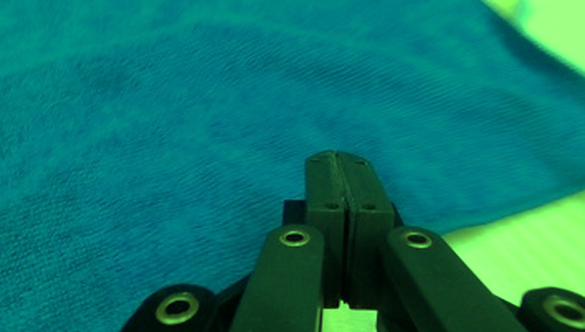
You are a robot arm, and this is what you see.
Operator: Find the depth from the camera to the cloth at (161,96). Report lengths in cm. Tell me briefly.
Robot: Roughly 17.2 centimeters from the viewpoint.
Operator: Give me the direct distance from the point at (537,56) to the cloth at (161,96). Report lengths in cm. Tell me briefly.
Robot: Around 18.9 centimeters.
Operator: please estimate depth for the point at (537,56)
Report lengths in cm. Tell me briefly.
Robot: About 17.9 centimeters.
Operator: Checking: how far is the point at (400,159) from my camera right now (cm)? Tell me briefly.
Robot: 14.9 centimeters, roughly.
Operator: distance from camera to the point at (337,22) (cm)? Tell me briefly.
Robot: 20.0 centimeters.
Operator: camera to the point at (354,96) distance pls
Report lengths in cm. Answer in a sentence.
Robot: That's 16.8 centimeters.
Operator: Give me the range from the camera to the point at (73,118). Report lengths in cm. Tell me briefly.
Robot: About 16.6 centimeters.
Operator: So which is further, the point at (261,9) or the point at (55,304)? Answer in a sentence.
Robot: The point at (261,9) is more distant.
